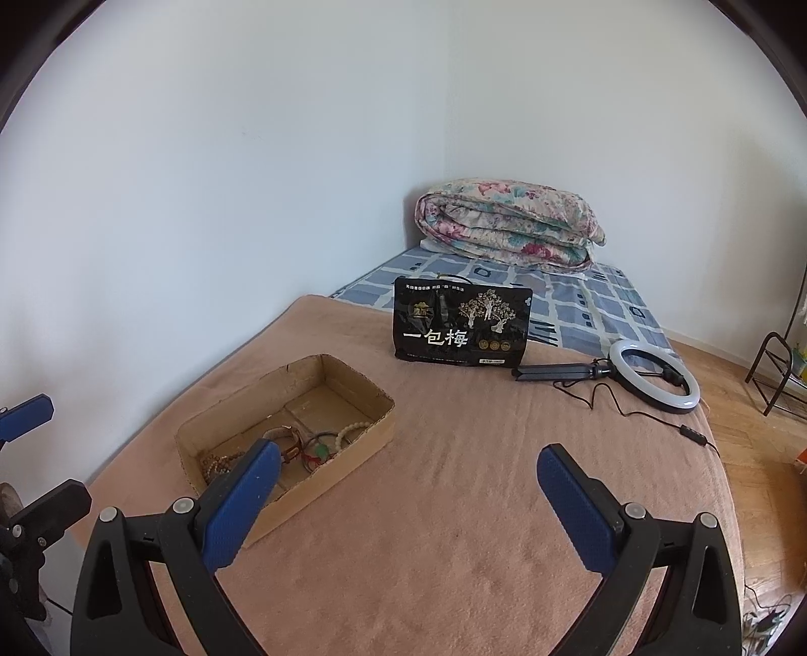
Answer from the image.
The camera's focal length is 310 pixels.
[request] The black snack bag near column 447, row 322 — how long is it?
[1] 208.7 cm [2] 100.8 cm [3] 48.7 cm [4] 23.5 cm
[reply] [4] 23.5 cm
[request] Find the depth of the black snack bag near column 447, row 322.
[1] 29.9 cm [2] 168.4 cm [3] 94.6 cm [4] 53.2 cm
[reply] [4] 53.2 cm
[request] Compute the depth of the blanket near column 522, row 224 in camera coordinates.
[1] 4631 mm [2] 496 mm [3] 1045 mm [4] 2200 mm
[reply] [3] 1045 mm
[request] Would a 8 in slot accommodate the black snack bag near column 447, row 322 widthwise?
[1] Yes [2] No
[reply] [1] Yes
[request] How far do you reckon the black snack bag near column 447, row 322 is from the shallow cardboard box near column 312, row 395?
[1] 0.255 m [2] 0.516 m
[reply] [1] 0.255 m
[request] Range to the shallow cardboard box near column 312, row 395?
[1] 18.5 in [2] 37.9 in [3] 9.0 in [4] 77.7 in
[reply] [1] 18.5 in
